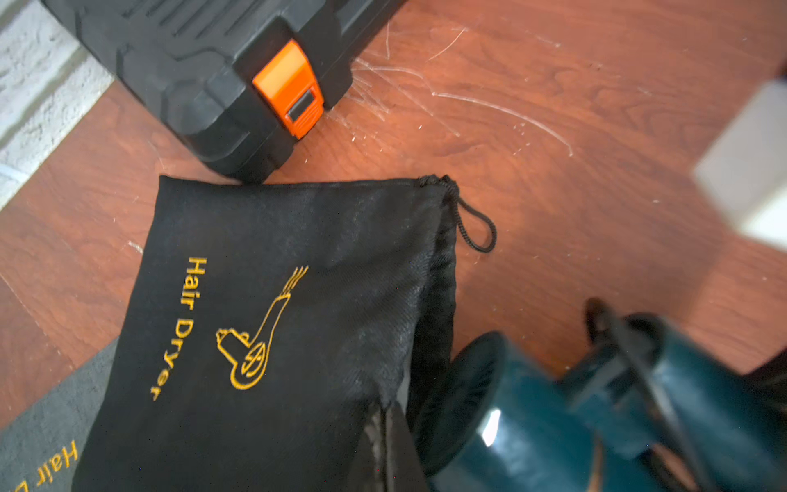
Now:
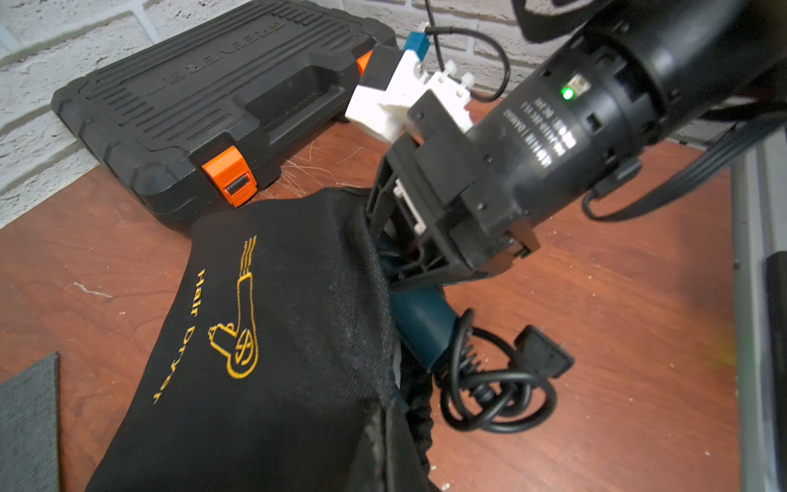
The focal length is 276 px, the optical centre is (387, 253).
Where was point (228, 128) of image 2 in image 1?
[283, 9]
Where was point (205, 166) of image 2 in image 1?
[258, 81]
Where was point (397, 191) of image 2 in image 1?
moved
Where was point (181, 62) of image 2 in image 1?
out of view
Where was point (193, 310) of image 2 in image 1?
moved
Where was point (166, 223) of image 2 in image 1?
[218, 170]
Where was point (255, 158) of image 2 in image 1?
[322, 60]
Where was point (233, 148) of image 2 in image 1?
[291, 45]
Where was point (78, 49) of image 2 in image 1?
out of view
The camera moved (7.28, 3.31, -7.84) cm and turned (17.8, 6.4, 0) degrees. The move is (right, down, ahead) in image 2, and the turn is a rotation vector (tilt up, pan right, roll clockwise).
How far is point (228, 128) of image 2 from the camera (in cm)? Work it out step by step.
In image 1: (283, 9)
Lens distortion: small, but non-square pixels can throw off triangulation
Estimated depth ~ 27.5 cm
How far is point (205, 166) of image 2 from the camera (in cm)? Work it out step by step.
In image 1: (258, 81)
Lens distortion: small, but non-square pixels can throw off triangulation
Estimated depth ~ 26.8 cm
